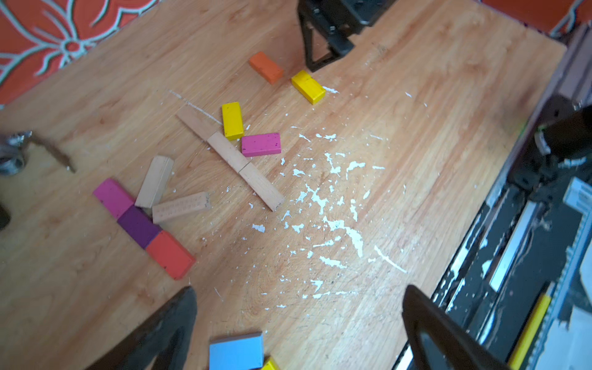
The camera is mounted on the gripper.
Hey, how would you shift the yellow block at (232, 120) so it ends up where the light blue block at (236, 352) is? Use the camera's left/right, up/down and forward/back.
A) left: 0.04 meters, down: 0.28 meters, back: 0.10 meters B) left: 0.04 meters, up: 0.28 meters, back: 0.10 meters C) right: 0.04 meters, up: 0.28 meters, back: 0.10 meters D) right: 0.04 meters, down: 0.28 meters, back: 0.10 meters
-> D
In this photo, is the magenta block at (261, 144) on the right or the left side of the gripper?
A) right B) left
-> B
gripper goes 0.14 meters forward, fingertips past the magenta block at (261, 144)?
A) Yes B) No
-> B
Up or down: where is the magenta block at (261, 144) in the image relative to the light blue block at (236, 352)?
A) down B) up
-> B
